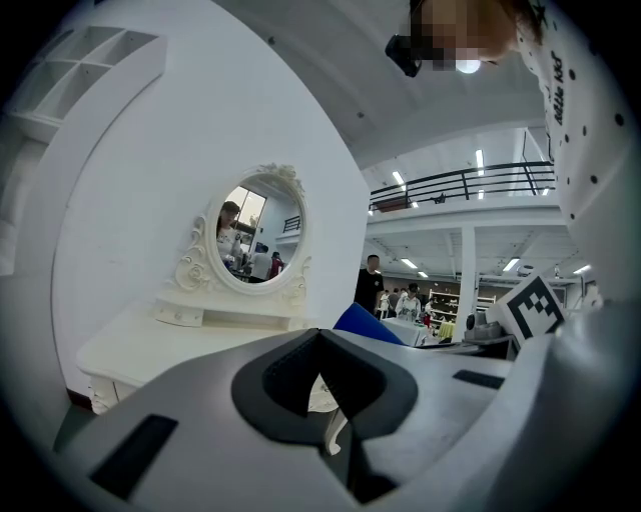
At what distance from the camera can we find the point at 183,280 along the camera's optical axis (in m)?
0.489

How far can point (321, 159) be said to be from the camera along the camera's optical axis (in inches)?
38.19

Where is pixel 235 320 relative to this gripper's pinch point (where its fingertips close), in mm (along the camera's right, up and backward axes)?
(-363, -223, -463)

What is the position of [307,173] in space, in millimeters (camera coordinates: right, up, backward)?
(-71, 524, -890)

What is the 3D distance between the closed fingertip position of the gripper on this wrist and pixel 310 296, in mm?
838

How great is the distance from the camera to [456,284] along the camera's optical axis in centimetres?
477.5

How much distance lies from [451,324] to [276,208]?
6.572m

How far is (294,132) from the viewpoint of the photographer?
81.7cm

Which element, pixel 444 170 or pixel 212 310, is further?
pixel 444 170

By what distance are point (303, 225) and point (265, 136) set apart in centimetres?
56.4

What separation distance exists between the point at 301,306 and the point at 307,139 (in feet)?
3.600

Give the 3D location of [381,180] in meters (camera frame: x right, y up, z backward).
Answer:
(2.068, 2.535, -4.568)

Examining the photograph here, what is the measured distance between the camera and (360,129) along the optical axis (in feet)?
11.390

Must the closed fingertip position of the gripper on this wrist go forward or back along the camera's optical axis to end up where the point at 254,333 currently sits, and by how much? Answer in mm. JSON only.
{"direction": "forward", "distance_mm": 469}

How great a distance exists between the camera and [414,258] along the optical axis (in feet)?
15.374

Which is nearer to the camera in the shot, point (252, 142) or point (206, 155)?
point (206, 155)

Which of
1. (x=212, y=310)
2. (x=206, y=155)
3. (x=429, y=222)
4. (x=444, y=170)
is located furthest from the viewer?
(x=444, y=170)

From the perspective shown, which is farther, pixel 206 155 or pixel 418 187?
pixel 418 187

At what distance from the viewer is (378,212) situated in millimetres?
3672

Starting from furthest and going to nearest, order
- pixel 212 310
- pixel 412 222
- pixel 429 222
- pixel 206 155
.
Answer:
pixel 412 222, pixel 429 222, pixel 206 155, pixel 212 310

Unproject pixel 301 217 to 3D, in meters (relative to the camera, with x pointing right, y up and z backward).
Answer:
(-0.103, 0.231, -0.887)

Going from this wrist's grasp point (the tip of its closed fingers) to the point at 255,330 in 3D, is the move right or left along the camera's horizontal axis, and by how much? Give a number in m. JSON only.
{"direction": "left", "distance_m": 0.290}

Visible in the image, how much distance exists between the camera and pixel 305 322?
747 mm

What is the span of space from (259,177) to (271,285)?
0.561 metres

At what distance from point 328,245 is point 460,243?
13.202 feet

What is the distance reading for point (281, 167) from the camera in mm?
742

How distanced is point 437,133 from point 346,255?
419.6cm
